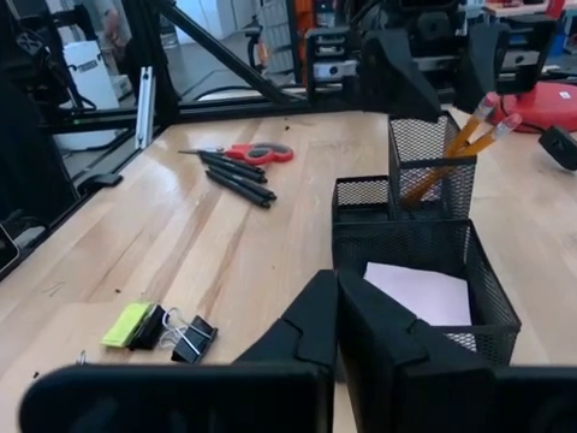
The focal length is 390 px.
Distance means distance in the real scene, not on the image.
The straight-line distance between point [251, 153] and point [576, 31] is 372.1 cm.
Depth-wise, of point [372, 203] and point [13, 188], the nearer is point [372, 203].
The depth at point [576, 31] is 304.8 cm.
